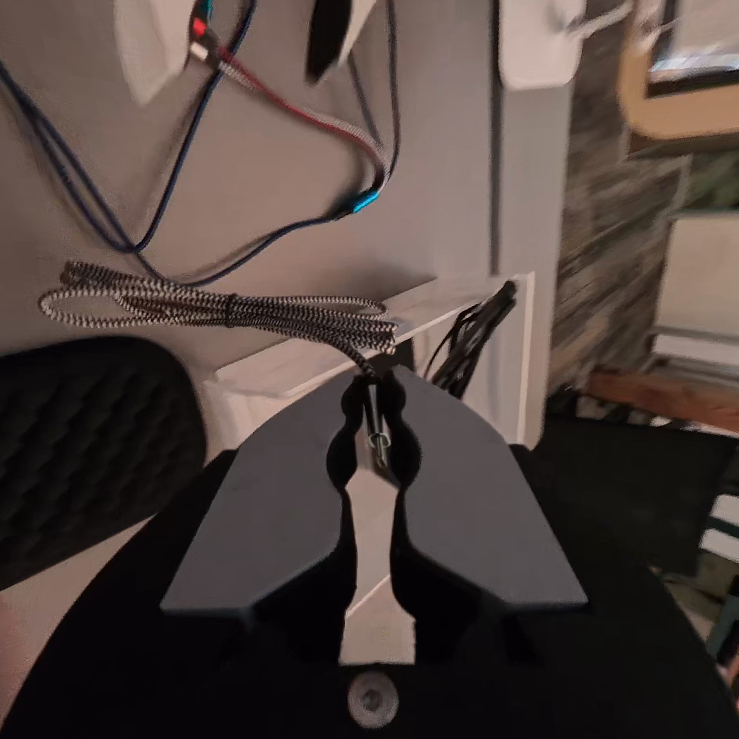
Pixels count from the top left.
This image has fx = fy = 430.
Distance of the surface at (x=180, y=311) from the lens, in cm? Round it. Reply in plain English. That's 20 cm.
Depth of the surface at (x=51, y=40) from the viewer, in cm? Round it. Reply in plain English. Around 22 cm.
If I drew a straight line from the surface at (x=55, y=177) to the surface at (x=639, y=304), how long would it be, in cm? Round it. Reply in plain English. Straight line: 395 cm.
